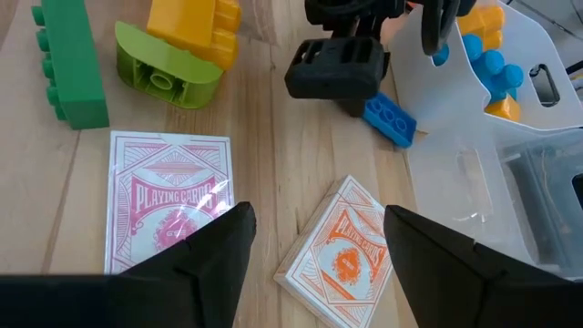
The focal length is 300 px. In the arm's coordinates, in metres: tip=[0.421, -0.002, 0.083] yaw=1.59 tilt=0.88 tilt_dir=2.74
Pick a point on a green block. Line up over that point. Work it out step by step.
Green block: pixel (68, 73)
Spot straight below the gripper: (242, 249)
Gap right in the picture ≈ -0.106 m
Gap up in the picture ≈ 0.073 m
Picture right, in the arm's axes = (cos(yaw), sin(yaw)) = (cos(1.59), sin(1.59)) = (-0.019, 1.000)
Picture up, in the arm's axes = (-sin(yaw), cos(yaw)) = (-1.000, -0.019)
Move = gap right · picture right + gap up · picture up = -0.106 · (-0.019, 1.000) + 0.073 · (-1.000, -0.019) = (-0.071, -0.107) m
Target = tip + move = (0.421, -0.002) + (-0.071, -0.107) = (0.350, -0.109) m
Length of the move = √((-0.071)² + (-0.107)²) = 0.128 m
Lined up before the move (within 0.02 m)? 0.128 ≥ 0.02, so no
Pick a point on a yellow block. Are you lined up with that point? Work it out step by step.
Yellow block: pixel (187, 28)
Spot straight below the gripper: (242, 249)
Gap right in the picture ≈ -0.057 m
Gap up in the picture ≈ 0.126 m
Picture right, in the arm's axes = (cos(yaw), sin(yaw)) = (cos(1.59), sin(1.59)) = (-0.019, 1.000)
Picture up, in the arm's axes = (-sin(yaw), cos(yaw)) = (-1.000, -0.019)
Move = gap right · picture right + gap up · picture up = -0.057 · (-0.019, 1.000) + 0.126 · (-1.000, -0.019) = (-0.125, -0.059) m
Target = tip + move = (0.421, -0.002) + (-0.125, -0.059) = (0.296, -0.061) m
Length of the move = √((-0.125)² + (-0.059)²) = 0.138 m
Lined up (within 0.02 m)? 0.138 ≥ 0.02, so no
